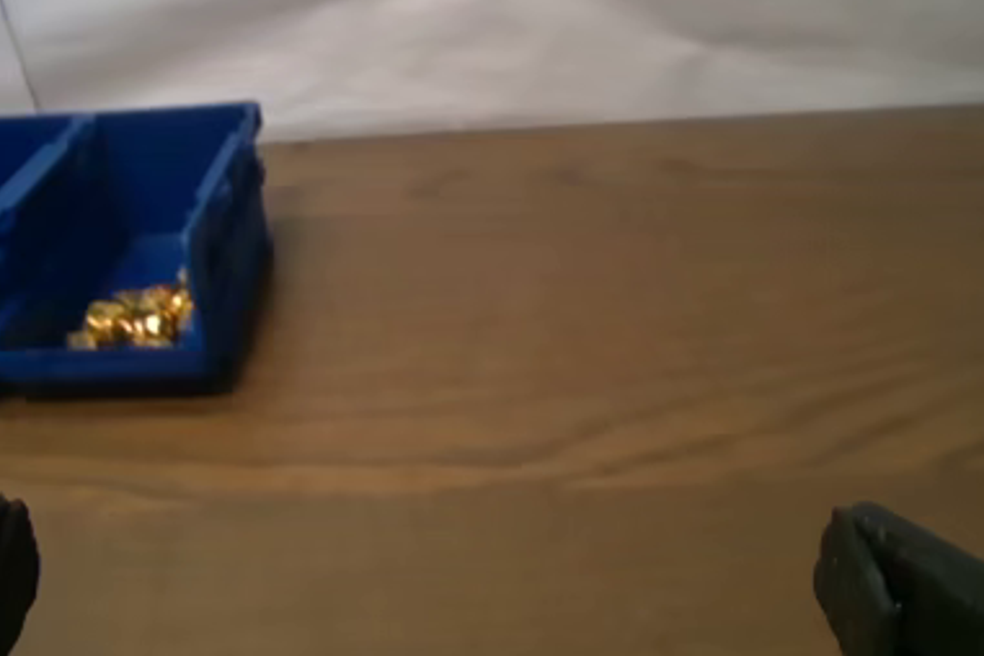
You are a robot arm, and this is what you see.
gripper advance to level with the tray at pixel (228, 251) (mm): 275
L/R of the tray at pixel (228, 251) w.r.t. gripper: left
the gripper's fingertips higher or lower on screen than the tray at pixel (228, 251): lower
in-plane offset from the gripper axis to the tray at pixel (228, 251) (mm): 103 left, 118 down
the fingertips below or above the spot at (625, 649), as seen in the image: above
